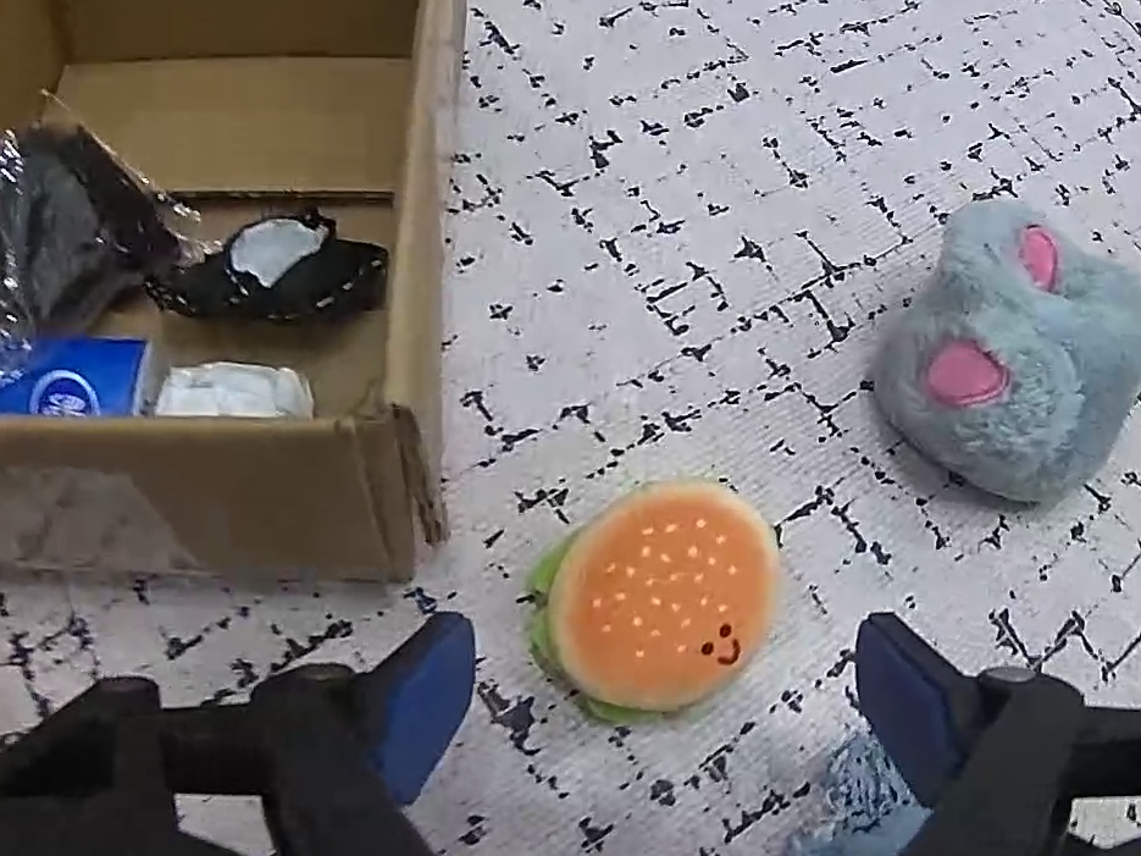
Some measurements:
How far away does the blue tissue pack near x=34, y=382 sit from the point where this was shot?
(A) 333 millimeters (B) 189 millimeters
(B)
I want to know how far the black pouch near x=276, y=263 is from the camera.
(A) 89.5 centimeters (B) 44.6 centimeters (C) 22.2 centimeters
(C)
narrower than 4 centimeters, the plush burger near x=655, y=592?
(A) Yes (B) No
(B)
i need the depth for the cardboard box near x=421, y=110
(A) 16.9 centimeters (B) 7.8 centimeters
(A)
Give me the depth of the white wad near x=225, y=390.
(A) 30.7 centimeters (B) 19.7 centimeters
(B)
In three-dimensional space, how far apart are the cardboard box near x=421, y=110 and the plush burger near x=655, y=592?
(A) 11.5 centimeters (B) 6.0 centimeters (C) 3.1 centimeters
(A)
